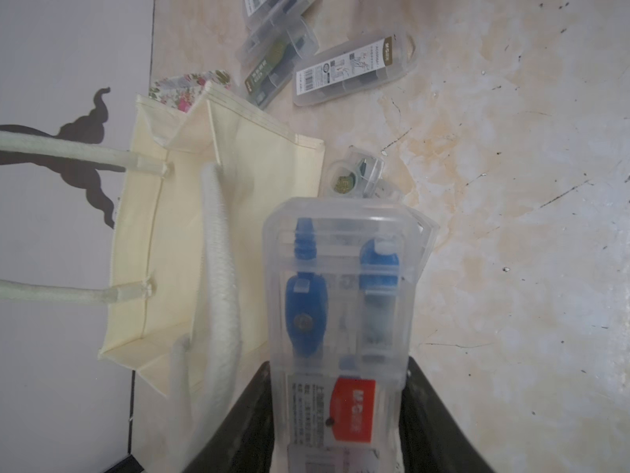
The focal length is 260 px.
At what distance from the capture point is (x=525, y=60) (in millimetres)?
194

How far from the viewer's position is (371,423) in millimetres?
83

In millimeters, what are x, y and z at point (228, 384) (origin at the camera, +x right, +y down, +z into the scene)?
(-34, 56, 111)

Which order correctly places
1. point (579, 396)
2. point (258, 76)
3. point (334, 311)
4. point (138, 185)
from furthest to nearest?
1. point (258, 76)
2. point (138, 185)
3. point (579, 396)
4. point (334, 311)

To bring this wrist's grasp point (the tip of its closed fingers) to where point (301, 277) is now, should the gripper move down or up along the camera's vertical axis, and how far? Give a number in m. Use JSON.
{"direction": "up", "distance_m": 0.036}

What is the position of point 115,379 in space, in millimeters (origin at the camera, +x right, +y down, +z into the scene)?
(-401, 269, 572)

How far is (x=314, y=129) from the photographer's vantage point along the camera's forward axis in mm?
305

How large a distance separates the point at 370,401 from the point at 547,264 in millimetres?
199

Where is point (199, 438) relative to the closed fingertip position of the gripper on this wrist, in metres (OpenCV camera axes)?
(-0.051, 0.025, 0.010)

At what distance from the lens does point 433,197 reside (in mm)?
237

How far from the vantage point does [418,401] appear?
0.237ft

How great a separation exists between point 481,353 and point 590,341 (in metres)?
0.073

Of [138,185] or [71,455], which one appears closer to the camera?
[138,185]

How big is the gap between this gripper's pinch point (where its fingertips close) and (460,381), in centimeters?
19.7

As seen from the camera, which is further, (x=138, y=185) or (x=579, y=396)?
(x=138, y=185)

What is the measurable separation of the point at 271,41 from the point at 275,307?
1.078 feet

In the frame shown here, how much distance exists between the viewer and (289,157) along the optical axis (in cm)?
28.7

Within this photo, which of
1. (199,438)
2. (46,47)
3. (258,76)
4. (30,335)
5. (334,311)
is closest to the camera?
(334,311)

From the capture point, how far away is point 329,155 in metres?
0.295

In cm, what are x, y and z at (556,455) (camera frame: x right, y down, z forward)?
(18.6, 15.8, 19.6)

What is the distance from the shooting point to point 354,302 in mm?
76

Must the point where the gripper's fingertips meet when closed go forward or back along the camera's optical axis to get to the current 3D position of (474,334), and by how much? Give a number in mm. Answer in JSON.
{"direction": "forward", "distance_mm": 126}

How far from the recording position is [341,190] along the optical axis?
0.880ft

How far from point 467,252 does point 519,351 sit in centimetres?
8.2

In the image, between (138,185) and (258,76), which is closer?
(138,185)

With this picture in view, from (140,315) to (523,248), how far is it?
1.167 ft

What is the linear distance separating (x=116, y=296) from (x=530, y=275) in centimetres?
35.7
